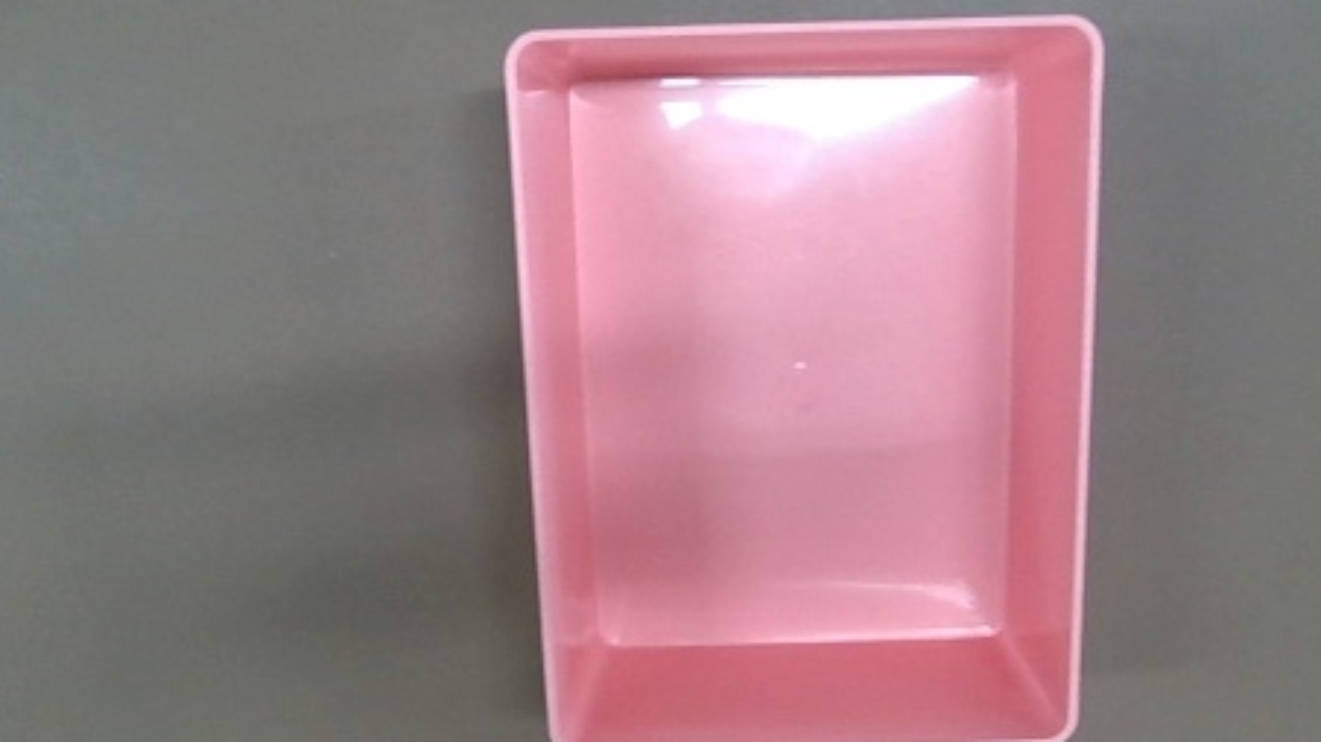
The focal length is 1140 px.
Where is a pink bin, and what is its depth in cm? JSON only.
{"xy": [808, 238], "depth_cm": 56.5}
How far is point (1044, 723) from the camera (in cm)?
52.5
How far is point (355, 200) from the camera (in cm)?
56.1
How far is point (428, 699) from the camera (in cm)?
61.9
